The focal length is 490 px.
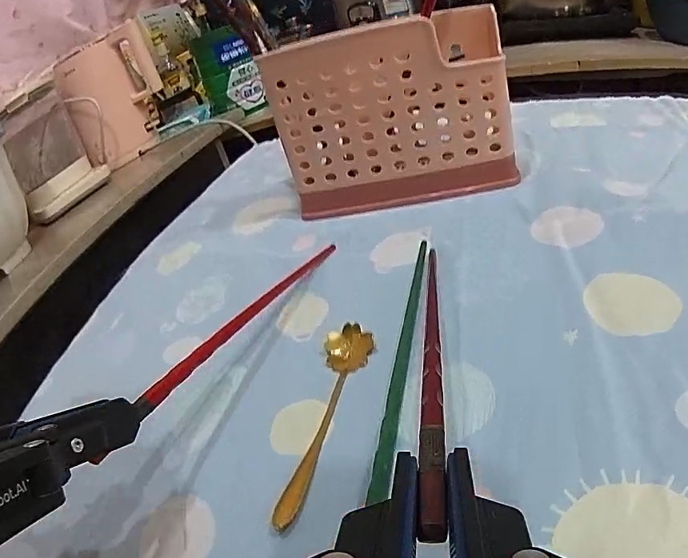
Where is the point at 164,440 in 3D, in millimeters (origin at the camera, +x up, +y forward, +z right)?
(-86, 257, -104)

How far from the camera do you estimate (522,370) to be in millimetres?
217

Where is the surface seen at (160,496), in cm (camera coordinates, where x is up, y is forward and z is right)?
(-10.6, 22.4, -9.8)

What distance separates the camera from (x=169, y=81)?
1.093 metres

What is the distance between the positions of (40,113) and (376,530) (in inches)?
39.32

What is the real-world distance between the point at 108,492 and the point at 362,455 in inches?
5.95

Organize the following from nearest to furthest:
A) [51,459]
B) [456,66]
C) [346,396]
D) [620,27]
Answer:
1. [51,459]
2. [346,396]
3. [456,66]
4. [620,27]

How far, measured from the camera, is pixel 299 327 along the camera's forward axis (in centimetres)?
30.1

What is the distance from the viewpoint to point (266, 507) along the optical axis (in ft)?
0.657

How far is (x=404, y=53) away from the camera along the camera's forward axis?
1.099 ft

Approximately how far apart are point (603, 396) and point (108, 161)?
0.866m

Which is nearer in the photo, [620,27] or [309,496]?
[309,496]

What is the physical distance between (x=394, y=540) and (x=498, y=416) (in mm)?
136

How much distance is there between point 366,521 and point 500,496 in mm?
107

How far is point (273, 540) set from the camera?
0.185 metres

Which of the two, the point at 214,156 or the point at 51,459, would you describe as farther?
the point at 214,156

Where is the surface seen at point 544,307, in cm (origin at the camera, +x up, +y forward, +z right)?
(-1.4, 24.6, 10.5)

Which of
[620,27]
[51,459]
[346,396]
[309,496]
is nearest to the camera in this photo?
[51,459]

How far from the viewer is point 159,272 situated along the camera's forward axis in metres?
0.439

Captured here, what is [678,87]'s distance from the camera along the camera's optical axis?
647 mm

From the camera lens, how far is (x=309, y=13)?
1286 mm

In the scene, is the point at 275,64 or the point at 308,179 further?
the point at 308,179

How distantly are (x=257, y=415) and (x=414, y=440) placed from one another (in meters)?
0.090
